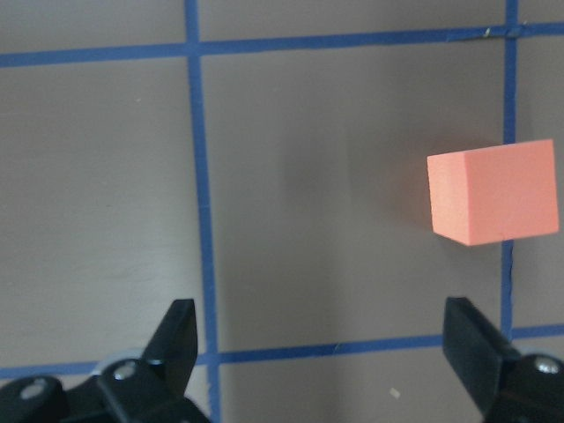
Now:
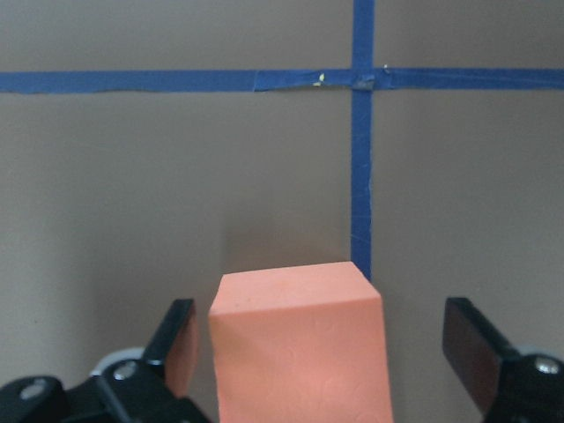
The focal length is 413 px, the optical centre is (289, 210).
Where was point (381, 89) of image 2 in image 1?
[523, 36]
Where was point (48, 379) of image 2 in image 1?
on the gripper
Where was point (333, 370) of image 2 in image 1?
[528, 180]
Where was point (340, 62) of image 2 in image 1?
[498, 21]
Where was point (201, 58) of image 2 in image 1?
[415, 22]
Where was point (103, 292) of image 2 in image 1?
[355, 168]
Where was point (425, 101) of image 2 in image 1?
[549, 44]
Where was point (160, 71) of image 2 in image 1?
[391, 30]
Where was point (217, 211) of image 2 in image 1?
[424, 116]
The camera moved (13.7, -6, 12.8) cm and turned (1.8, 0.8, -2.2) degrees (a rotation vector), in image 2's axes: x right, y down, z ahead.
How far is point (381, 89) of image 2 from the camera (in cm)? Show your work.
Match in image 1: (523, 36)
Lens distortion: small
Without the rotation = (523, 36) rotated by (-1.8, -0.8, 2.2) degrees = (519, 61)
Parallax in x = 519 - 381 = 138 px
Pixels from centre = 519 - 289 = 230 px
Depth = (focal length * move right - pixels from centre * move ahead) / parallax = (413 * 13.7 - 230 * 12.8) / 138 = (5658.1 - 2944) / 138 = 2714.1 / 138 = 19.7 cm
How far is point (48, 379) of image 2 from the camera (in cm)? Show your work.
Match in image 1: it moves with the camera, so can't triangulate
Depth by eye ~ 9.8 cm
